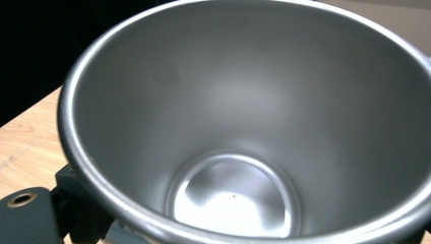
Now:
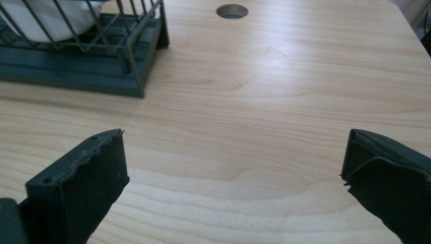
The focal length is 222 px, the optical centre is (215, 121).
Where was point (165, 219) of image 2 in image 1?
out of view
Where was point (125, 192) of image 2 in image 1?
out of view
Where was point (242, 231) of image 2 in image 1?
out of view
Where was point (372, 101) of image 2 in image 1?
out of view
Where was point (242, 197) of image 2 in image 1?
out of view
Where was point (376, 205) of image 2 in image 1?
on the gripper
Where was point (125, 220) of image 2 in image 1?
out of view
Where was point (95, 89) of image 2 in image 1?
out of view
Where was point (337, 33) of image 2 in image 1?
out of view
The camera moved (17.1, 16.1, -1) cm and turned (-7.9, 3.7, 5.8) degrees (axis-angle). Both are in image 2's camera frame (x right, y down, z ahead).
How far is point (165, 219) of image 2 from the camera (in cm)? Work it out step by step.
Match in image 1: out of view, so can't triangulate
Depth ≈ 15.6 cm
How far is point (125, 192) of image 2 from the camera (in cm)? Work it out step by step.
Match in image 1: out of view, so can't triangulate
Depth ≈ 16.7 cm
